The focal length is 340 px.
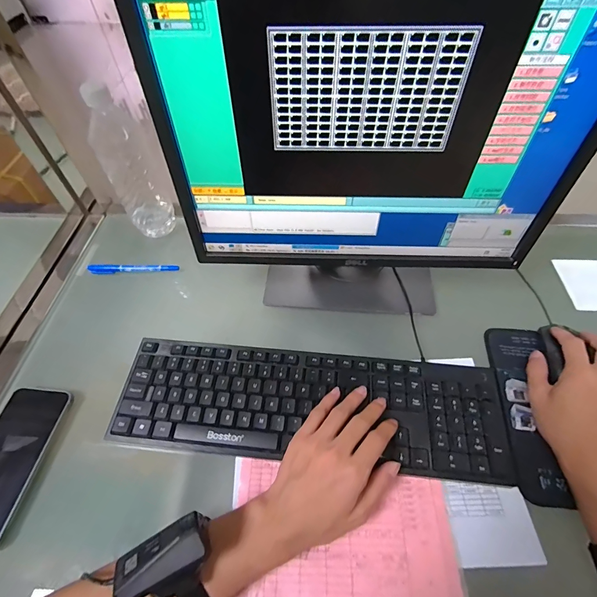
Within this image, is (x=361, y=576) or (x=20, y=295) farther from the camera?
(x=20, y=295)

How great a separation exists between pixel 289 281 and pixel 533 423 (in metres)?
0.35

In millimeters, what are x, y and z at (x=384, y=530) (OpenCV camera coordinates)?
(84, 226, 331)

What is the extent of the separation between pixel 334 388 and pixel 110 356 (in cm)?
39.8

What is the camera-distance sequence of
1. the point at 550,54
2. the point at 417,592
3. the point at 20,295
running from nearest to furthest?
the point at 550,54 → the point at 417,592 → the point at 20,295

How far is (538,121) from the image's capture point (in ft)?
0.97

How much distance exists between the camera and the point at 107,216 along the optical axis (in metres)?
0.62

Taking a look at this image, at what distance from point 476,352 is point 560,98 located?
285 mm

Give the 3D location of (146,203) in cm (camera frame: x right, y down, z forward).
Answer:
(-25.3, -15.7, 56.2)

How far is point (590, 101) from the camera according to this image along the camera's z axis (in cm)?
28.3

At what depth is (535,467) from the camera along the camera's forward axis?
0.36 metres

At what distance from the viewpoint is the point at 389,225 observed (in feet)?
1.28

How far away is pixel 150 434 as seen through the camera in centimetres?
37.3

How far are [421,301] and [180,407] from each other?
0.34 metres

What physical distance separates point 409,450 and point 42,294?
55.6 centimetres

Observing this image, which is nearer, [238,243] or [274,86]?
[274,86]

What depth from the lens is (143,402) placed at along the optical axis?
15.32 inches

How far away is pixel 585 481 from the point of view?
0.32 meters

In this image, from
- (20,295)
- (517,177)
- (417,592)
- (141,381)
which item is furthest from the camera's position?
(20,295)

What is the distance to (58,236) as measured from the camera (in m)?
0.58

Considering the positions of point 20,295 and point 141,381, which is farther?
point 20,295

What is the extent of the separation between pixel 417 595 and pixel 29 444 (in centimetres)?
42.4

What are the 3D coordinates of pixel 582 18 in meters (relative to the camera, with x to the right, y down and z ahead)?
(0.204, -0.201, 0.243)
